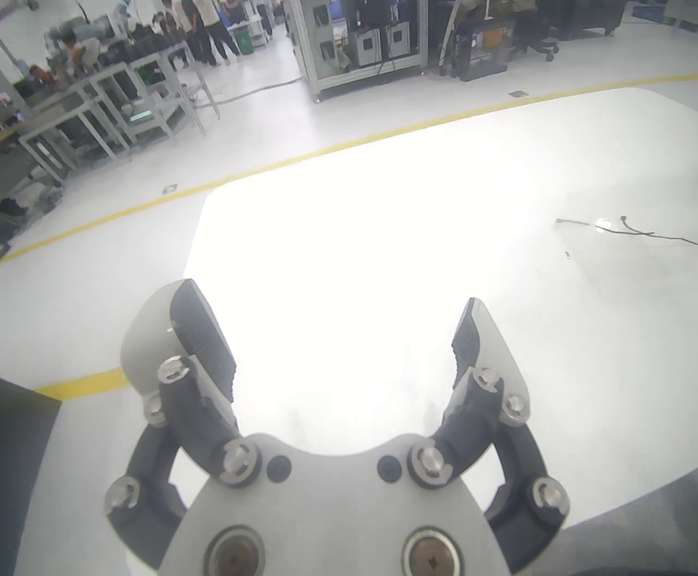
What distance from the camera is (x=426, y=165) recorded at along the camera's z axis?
0.44 metres

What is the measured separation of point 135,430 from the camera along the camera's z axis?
99.9 centimetres

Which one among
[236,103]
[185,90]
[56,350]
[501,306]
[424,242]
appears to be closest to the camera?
[501,306]

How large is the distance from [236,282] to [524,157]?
0.49m

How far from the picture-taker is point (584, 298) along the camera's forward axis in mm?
249

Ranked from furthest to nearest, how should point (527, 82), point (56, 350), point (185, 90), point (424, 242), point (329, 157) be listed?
point (185, 90), point (527, 82), point (56, 350), point (329, 157), point (424, 242)

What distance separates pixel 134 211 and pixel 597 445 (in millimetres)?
2736

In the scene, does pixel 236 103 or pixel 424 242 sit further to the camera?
pixel 236 103

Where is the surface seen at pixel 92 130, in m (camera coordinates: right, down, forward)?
(-2.537, -1.617, 2.469)

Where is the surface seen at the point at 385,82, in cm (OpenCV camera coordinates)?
(49.6, -219.3, 269.4)

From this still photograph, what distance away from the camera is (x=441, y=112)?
6.714 feet

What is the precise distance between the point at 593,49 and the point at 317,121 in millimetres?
3109

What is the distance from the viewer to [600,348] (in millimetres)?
218

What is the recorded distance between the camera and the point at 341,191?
1.452 feet

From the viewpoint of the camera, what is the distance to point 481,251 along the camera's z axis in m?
0.31

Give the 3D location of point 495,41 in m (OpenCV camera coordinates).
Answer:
(1.435, -2.245, 2.183)

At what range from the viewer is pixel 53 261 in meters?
1.89

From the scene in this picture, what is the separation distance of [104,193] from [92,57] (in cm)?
150.8

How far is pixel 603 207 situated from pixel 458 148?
0.24 meters

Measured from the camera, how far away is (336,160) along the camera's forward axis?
1.685 feet

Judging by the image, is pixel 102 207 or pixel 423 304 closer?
pixel 423 304

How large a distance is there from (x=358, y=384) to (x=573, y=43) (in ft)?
14.96

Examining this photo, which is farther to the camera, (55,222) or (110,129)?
(110,129)
